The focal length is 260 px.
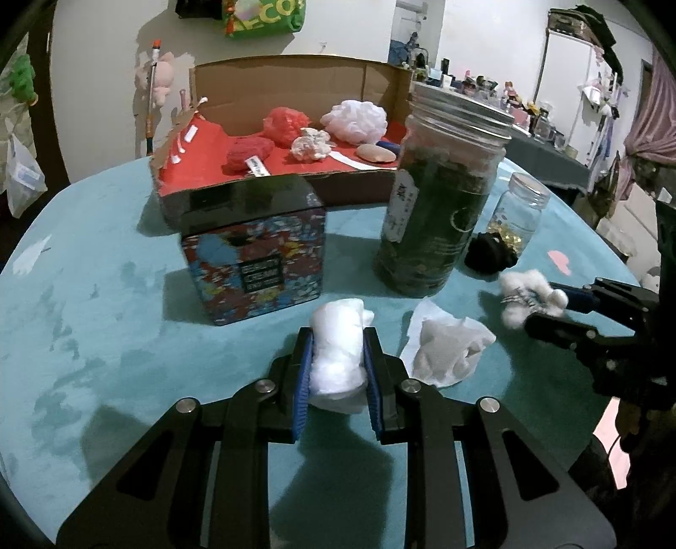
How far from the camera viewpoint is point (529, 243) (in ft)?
0.784

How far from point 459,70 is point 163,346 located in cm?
171.4

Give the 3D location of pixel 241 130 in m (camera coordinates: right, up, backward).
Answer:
(-0.156, 0.231, -0.370)

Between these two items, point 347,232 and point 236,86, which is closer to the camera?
point 347,232

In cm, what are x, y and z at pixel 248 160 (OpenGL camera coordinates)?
(-9.4, 11.8, -25.3)

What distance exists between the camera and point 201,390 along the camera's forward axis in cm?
11.0

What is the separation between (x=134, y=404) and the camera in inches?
3.72

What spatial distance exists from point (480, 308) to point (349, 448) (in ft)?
0.433

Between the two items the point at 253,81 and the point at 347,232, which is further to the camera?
the point at 253,81

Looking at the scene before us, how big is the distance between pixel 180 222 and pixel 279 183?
2.16 inches

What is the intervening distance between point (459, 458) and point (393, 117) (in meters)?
0.509

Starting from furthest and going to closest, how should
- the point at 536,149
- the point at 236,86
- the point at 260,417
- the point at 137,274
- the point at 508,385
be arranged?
1. the point at 536,149
2. the point at 236,86
3. the point at 137,274
4. the point at 508,385
5. the point at 260,417

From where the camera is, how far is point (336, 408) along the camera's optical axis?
96 millimetres

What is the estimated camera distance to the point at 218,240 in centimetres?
10.3

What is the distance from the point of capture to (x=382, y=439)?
0.064 metres

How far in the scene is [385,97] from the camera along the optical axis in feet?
1.298

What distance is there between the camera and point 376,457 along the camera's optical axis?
0.317 ft

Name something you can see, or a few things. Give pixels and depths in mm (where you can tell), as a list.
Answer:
- cardboard box (359, 180): 212 mm
- crumpled white tissue (448, 353): 122 mm
- teal table (85, 296)
- patterned tin box (258, 254): 118 mm
- white cotton wad (338, 359): 101 mm
